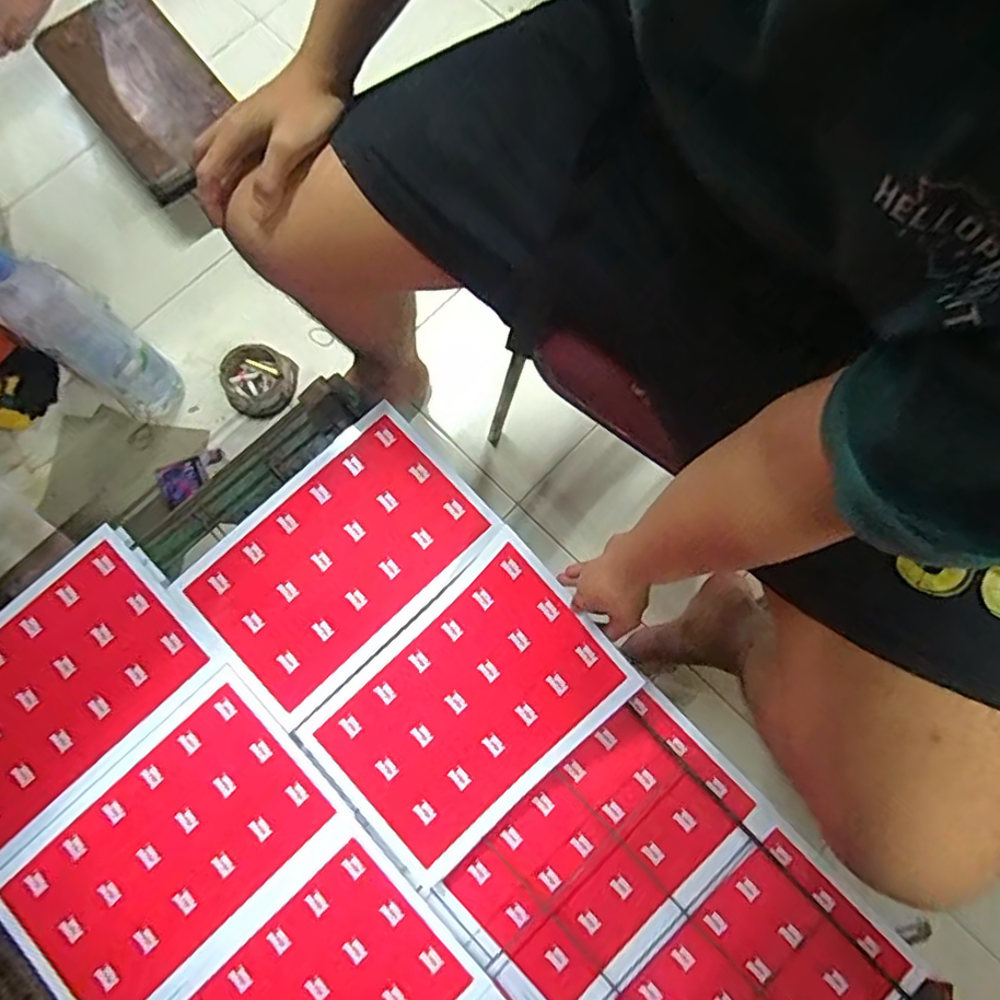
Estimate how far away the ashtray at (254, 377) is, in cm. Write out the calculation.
Endpoints: (219, 381), (298, 381)
True span ≈ 11.4 cm
Span in the image = 298 − 219 = 79 px
Focal length ≈ 670 px
Depth = focal length × true span ÷ span in the image = 670 × 11.4 ÷ 79 = 96.7 cm
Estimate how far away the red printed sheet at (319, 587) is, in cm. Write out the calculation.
Endpoints: (234, 656), (446, 470)
True span ≈ 31.6 cm
Span in the image = √((446 − 234)² + (656 − 470)²) = 282 px
Depth = focal length × true span ÷ span in the image = 670 × 31.6 ÷ 282 = 75.1 cm
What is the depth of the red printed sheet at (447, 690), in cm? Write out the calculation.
Endpoints: (368, 823), (582, 619)
True span ≈ 31.1 cm
Span in the image = √((582 − 368)² + (823 − 619)²) = 296 px
Depth = focal length × true span ÷ span in the image = 670 × 31.1 ÷ 296 = 70.4 cm
